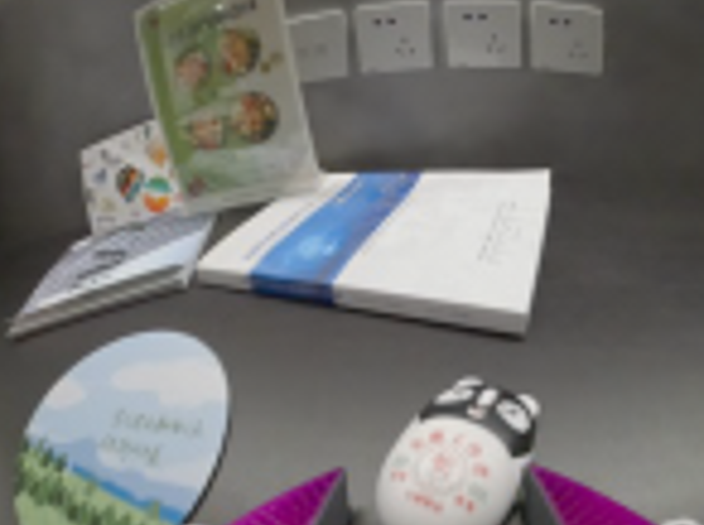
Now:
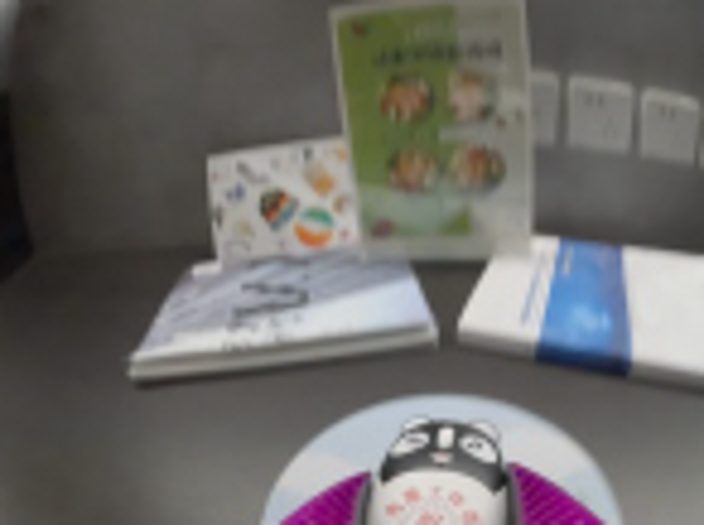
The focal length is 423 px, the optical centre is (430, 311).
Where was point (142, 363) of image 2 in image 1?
[16, 323]
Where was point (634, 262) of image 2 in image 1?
[426, 184]
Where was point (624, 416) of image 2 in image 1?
[305, 350]
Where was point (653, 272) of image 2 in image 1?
[444, 192]
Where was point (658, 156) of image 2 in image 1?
[471, 65]
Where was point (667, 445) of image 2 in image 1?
[334, 385]
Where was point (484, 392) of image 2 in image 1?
[197, 326]
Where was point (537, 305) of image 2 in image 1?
[275, 239]
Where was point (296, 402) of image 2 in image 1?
[83, 341]
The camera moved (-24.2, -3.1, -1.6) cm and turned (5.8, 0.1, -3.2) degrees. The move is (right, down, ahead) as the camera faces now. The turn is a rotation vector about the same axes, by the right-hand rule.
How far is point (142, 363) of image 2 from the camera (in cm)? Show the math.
Match in image 1: (16, 323)
Lens distortion: too large to triangulate
Depth ≈ 33.0 cm
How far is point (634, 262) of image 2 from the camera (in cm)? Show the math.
Match in image 1: (426, 184)
Lens distortion: too large to triangulate
Depth ≈ 46.7 cm
